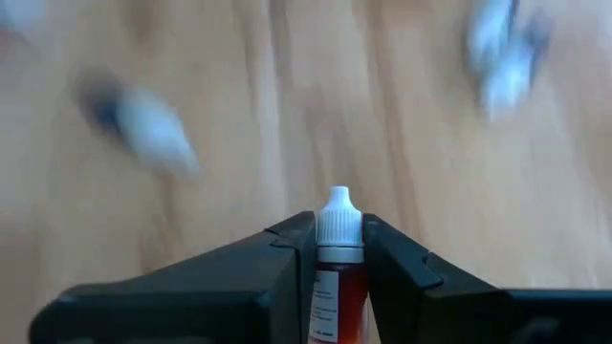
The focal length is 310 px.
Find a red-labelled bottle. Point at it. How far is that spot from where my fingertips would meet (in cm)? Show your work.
Where the fingertips would meet: at (342, 226), depth ~ 10.9 cm
Red-labelled bottle: at (340, 278), depth ~ 8.9 cm
Forward = object depth - fingertip depth = 8.9 - 10.9 = -2.0 cm
Right of the fingertips ~ -0.2 cm
Down from the fingertips ~ 1.2 cm
Distance = sqrt(forward**2 + right**2 + down**2) = sqrt((-2.0)**2 + (-0.2)**2 + 1.2**2) = 2.3 cm
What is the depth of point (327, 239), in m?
0.092
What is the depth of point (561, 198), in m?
0.132
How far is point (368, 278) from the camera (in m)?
0.092
